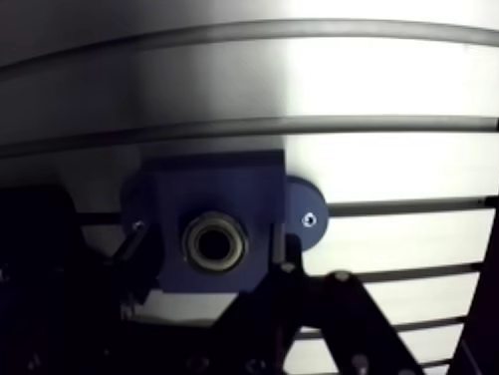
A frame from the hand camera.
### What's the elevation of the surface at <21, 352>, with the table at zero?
It's 13.0 cm up.

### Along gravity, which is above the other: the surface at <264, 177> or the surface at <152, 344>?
It's the surface at <152, 344>.

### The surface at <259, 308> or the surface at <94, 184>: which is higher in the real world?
The surface at <259, 308> is higher.

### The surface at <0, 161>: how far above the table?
Its height is 0.0 cm.

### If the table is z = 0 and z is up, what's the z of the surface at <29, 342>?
Its height is 12.6 cm.

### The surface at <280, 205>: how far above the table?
It's 2.5 cm up.

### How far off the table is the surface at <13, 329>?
Its height is 12.5 cm.

